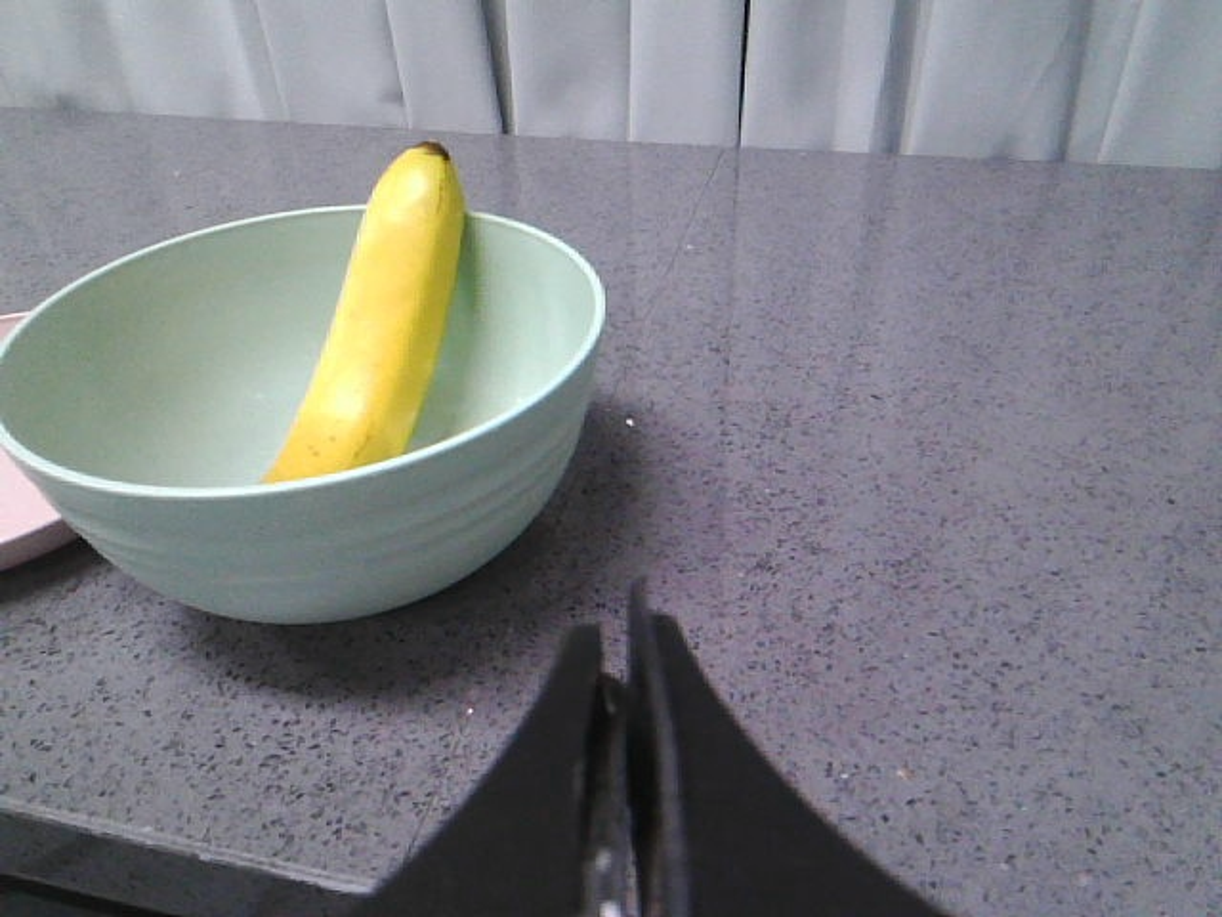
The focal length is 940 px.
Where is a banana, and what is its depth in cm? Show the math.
Pixel: (358, 411)
Edges: (336, 307), (438, 345)
Apparent size = √((438 − 336)² + (345 − 307)²) = 109 px
Actual size ≈ 4.1 cm
Distance = focal length × actual size / apparent size = 940 × 4.1 / 109 = 35.4 cm
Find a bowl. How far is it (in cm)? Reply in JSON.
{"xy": [155, 381], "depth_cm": 36.7}
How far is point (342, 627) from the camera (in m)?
0.33
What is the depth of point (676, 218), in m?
0.64
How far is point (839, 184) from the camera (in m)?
0.68
